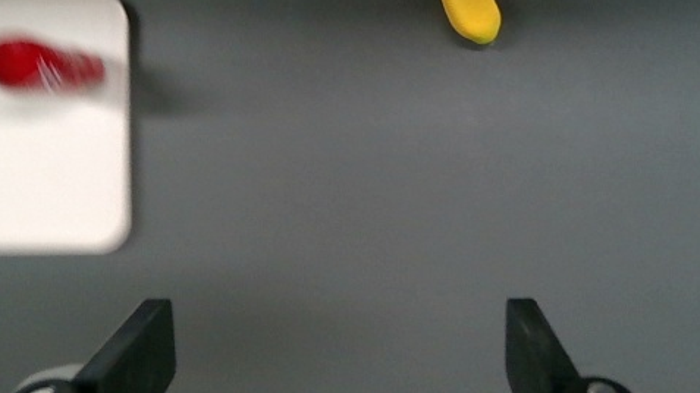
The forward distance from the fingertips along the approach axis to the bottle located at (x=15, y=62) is 30.8 centimetres.
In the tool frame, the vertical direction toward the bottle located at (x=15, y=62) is up.
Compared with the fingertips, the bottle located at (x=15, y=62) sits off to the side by 27.9 centimetres to the left.
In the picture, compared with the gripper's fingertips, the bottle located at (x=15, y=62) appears higher.
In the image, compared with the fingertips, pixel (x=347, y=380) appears lower.
